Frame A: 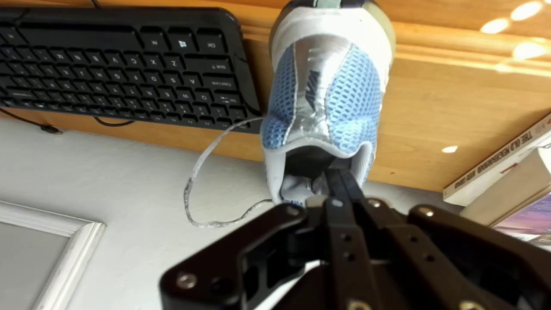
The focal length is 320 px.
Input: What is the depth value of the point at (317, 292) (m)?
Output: 0.08 meters.
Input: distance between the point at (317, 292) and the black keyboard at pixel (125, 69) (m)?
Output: 0.27 meters.
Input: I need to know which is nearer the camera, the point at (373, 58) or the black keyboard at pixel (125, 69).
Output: The point at (373, 58).
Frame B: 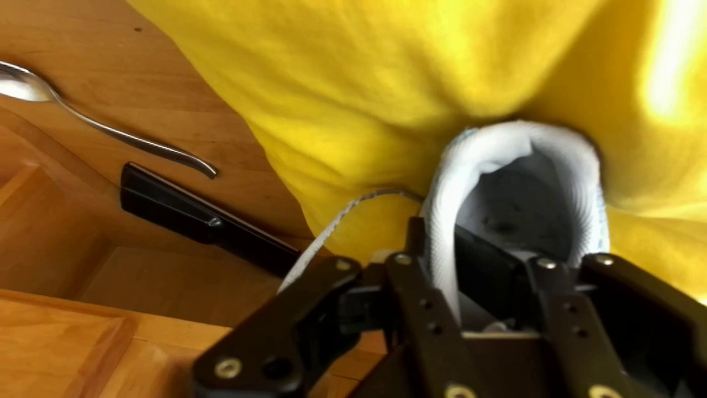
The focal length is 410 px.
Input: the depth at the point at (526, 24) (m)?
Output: 0.11 meters.
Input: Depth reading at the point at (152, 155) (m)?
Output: 0.38 meters.
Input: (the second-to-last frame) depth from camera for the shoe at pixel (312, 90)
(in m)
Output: 0.17 meters.
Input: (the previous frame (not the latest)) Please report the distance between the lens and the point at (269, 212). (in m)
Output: 0.12 meters.
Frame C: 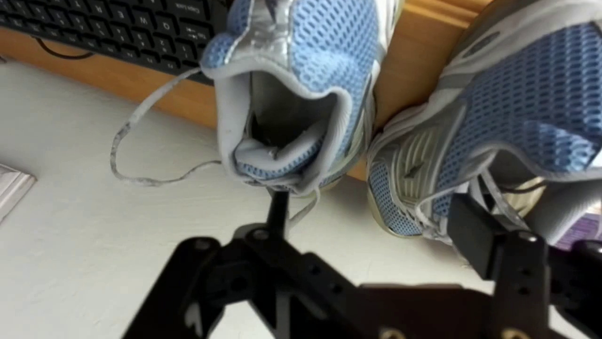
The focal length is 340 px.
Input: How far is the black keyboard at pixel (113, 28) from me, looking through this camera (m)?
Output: 0.27 meters.
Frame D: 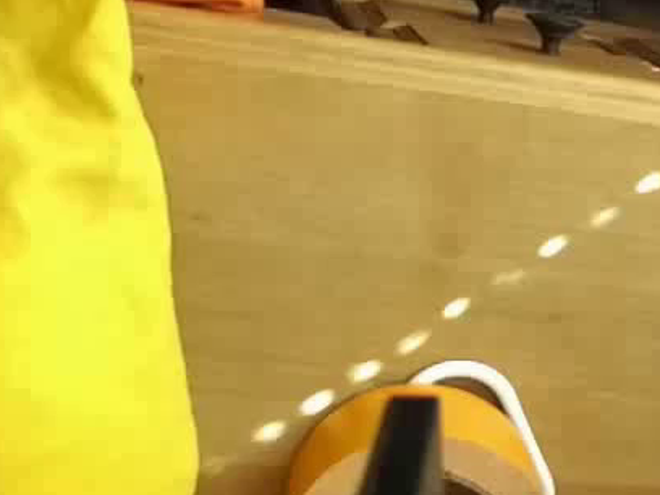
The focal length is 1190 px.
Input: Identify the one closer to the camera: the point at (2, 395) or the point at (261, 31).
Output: The point at (2, 395).
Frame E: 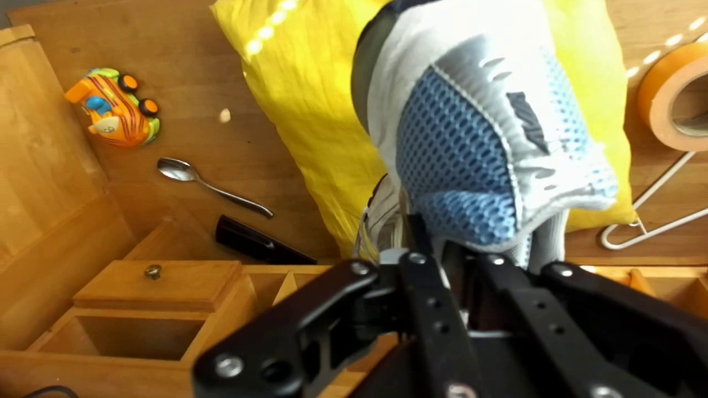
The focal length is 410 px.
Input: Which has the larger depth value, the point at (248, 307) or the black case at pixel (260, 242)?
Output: The black case at pixel (260, 242).
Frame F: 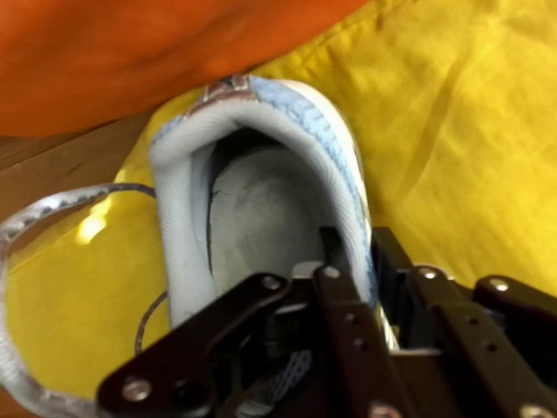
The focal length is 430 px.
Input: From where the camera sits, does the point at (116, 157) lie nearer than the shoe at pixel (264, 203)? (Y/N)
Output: N.
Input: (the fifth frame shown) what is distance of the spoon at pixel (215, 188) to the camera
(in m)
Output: 0.69 meters.
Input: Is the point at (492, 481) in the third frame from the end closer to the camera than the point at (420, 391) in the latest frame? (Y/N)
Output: N.
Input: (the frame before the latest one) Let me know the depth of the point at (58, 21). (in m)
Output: 0.59 meters.
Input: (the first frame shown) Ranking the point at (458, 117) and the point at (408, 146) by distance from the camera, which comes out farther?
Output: The point at (408, 146).
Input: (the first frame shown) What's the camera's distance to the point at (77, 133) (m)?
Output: 0.50 meters.
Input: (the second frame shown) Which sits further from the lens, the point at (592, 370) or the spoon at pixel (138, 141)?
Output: The spoon at pixel (138, 141).
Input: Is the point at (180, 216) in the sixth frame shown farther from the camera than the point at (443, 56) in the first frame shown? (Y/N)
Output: N.
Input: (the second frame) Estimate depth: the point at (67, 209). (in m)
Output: 0.43 meters.
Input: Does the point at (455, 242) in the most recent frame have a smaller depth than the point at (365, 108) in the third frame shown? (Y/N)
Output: Y.
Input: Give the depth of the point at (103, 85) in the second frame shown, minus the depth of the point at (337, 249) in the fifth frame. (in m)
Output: -0.40 meters.
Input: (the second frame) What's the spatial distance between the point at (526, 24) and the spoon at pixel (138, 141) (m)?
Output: 0.35 meters.
